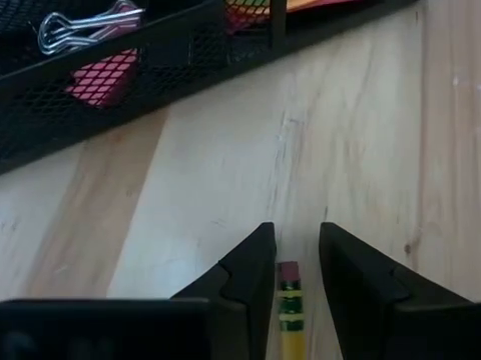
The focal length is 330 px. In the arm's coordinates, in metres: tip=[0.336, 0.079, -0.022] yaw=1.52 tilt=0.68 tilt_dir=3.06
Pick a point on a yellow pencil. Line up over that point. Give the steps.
Yellow pencil: pixel (290, 310)
Spot straight below the gripper: (297, 241)
Gap right in the picture ≈ -0.004 m
Gap up in the picture ≈ -0.022 m
Picture right, in the arm's axes = (cos(yaw), sin(yaw)) = (cos(1.52), sin(1.52)) = (0.051, 0.999)
Picture up, in the arm's axes = (-sin(yaw), cos(yaw)) = (-0.999, 0.051)
Move = gap right × picture right + gap up × picture up = -0.004 × (0.051, 0.999) + (-0.022) × (-0.999, 0.051) = (0.022, -0.005) m
Target = tip + move = (0.336, 0.079) + (0.022, -0.005) = (0.358, 0.074) m
Distance to move = √(0.022² + (-0.005)²) = 0.023 m
Lined up to begin with (within 0.02 m)? 0.023 ≥ 0.02, so no
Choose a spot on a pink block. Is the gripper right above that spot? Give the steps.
Pink block: pixel (101, 77)
Spot straight below the gripper: (297, 241)
Gap right in the picture ≈ -0.071 m
Gap up in the picture ≈ 0.055 m
Picture right, in the arm's axes = (cos(yaw), sin(yaw)) = (cos(1.52), sin(1.52)) = (0.051, 0.999)
Picture up, in the arm's axes = (-sin(yaw), cos(yaw)) = (-0.999, 0.051)
Move = gap right × picture right + gap up × picture up = -0.071 × (0.051, 0.999) + 0.055 × (-0.999, 0.051) = (-0.059, -0.068) m
Target = tip + move = (0.336, 0.079) + (-0.059, -0.068) = (0.277, 0.011) m
Distance to move = √((-0.059)² + (-0.068)²) = 0.090 m
Lined up (within 0.02 m)? 0.090 ≥ 0.02, so no
